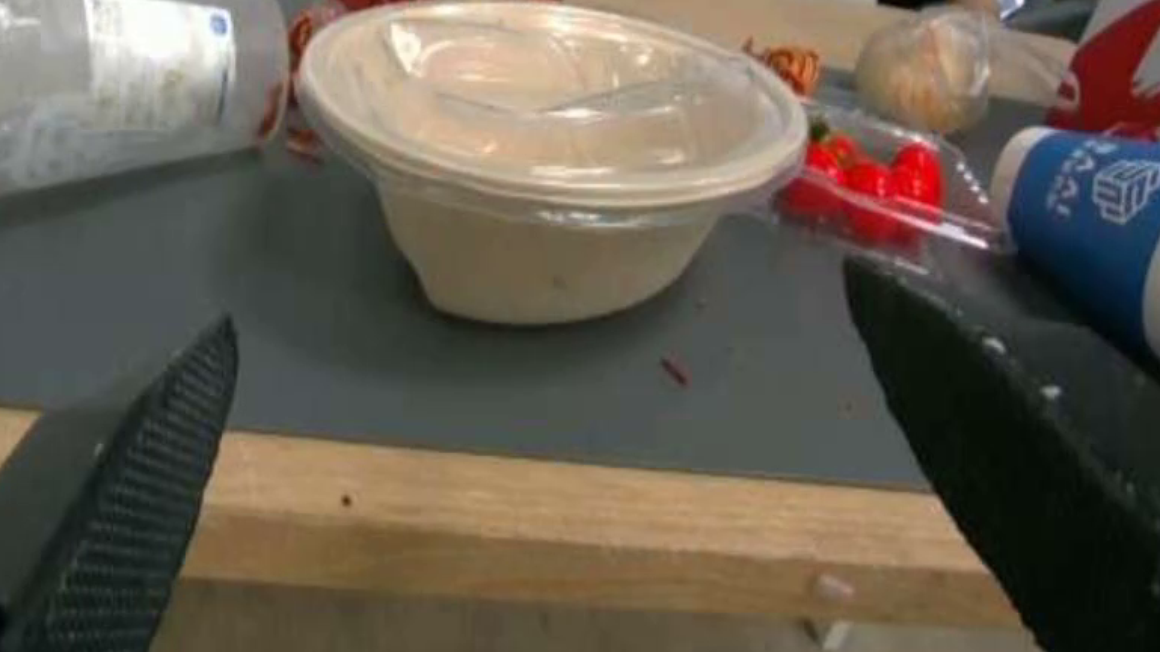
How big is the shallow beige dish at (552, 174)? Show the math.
Physical span ≈ 13.2 cm
Edges: (552, 5), (552, 322)
Apparent span = 322 - 5 = 317 px
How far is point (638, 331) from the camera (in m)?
0.295
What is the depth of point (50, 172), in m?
0.280
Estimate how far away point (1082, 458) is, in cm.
7.2
